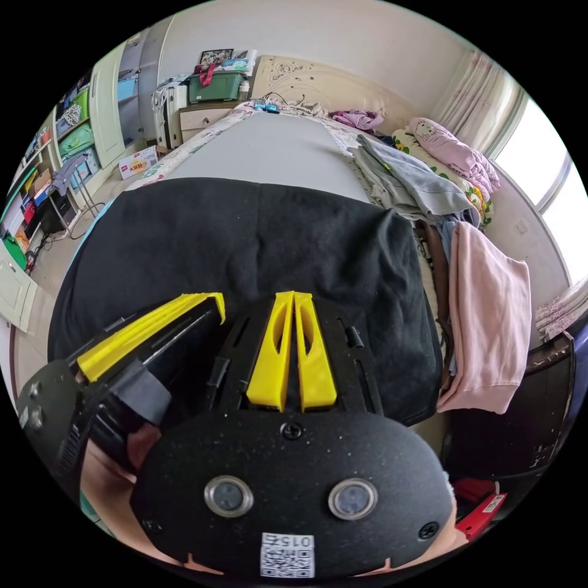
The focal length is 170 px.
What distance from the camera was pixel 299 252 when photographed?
210mm

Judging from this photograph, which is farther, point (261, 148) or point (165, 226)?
point (261, 148)

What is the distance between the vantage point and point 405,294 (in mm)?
225

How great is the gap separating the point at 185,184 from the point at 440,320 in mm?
542

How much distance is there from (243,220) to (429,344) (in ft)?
1.06

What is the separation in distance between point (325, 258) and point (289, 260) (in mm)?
52

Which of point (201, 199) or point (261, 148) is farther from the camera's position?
point (261, 148)

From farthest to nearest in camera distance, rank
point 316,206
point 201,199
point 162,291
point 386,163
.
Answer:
point 386,163, point 316,206, point 201,199, point 162,291

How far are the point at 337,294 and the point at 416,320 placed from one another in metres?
0.14

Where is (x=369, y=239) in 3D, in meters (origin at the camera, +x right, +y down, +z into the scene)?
(0.121, -0.095, 0.257)

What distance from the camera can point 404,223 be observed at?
11.11 inches

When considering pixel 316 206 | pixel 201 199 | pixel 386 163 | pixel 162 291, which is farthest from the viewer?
pixel 386 163

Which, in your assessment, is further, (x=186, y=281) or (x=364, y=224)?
(x=364, y=224)

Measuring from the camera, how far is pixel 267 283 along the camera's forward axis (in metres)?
0.18

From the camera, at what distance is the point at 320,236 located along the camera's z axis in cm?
23.8

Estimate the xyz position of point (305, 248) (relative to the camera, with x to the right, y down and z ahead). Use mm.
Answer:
(14, -64, 217)

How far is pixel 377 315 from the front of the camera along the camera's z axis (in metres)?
0.21

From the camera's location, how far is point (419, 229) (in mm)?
397

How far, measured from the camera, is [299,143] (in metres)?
0.53

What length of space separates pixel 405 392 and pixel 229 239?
0.973 ft

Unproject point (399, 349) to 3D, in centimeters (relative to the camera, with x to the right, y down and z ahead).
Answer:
(13.5, 6.6, 19.4)

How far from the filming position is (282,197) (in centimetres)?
24.6

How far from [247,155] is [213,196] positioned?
32.6 centimetres
